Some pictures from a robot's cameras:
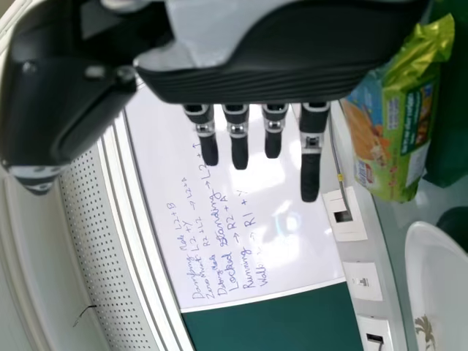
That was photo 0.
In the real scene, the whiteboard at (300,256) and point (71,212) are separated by 75.4 centimetres, point to point.
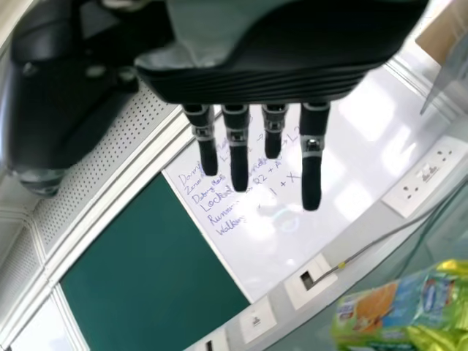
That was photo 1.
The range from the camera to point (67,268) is 87.3 centimetres.
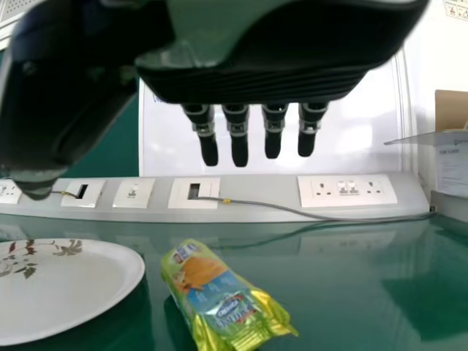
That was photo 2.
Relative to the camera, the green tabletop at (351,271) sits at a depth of 29.4 centimetres.
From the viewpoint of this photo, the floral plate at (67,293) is 21.6 centimetres away.
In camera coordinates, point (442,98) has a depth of 52.7 centimetres.
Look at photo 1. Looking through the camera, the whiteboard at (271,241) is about 65.7 centimetres away.
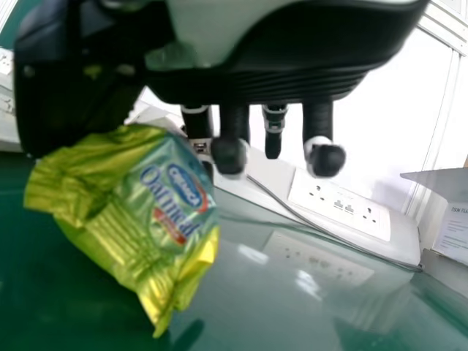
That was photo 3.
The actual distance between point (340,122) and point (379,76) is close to 15.0 centimetres.
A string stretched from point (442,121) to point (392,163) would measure 17.8 centimetres.
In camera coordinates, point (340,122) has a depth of 56.9 centimetres.
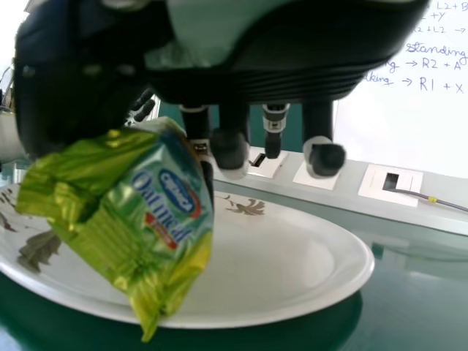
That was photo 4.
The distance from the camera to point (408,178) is 46.3 centimetres.
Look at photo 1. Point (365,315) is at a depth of 15.2 centimetres.
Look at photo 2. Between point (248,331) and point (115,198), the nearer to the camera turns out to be point (248,331).
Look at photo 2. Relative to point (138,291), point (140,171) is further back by 41.5 centimetres.
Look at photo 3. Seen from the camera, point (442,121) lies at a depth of 56.0 centimetres.
